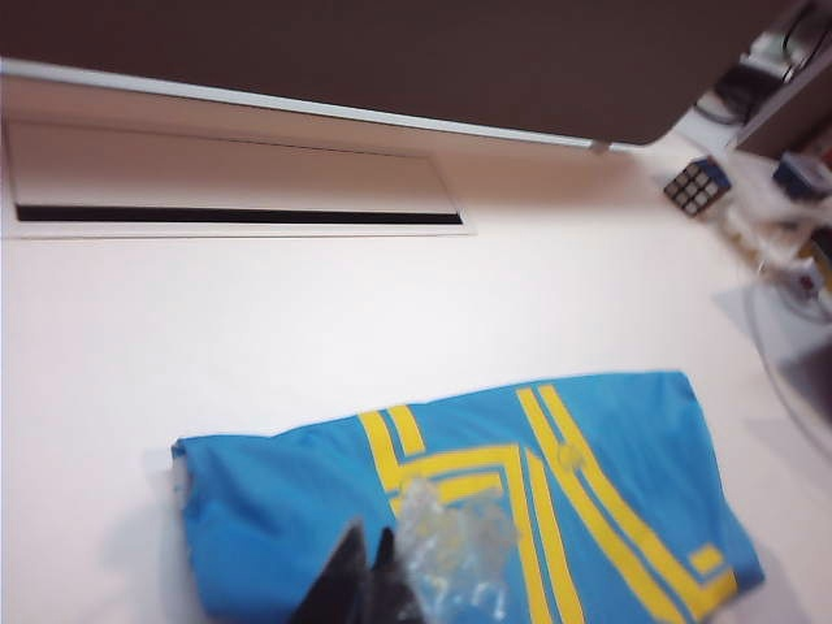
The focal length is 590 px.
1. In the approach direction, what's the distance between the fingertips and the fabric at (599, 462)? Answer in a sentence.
The forward offset of the fabric at (599, 462) from the gripper's fingertips along the tool axis is 11.5 inches.
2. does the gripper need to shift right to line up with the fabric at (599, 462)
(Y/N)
Y
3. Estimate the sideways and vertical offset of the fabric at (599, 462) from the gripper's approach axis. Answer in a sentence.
It's 5.7 inches to the right and 10.0 inches down in the gripper's frame.
